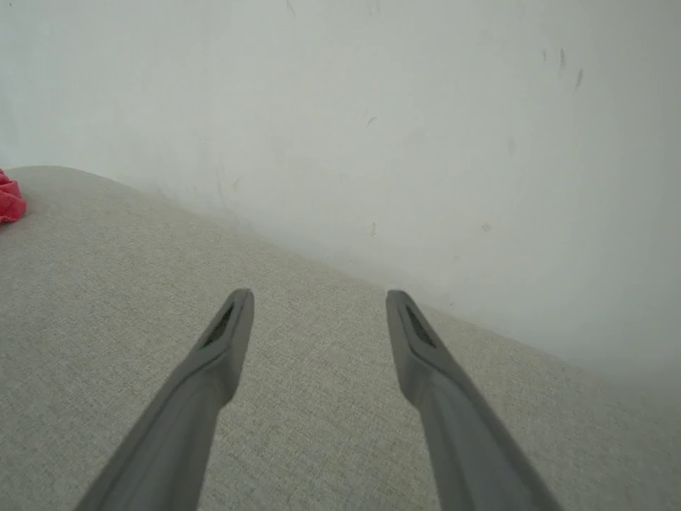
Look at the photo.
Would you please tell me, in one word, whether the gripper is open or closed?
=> Open
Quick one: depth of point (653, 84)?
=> 27.5 centimetres
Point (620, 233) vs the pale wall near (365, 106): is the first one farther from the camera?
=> no
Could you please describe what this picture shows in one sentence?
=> Two dark gripper fingers point toward a plain greyish-beige fabric-like surface in front of a pale, scuffed wall, with a bit of red material at the left edge.
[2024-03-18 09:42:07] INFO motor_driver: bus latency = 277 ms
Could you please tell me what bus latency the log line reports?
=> The reported bus latency is 277 ms.
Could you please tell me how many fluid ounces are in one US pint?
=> 16 US fluid ounces
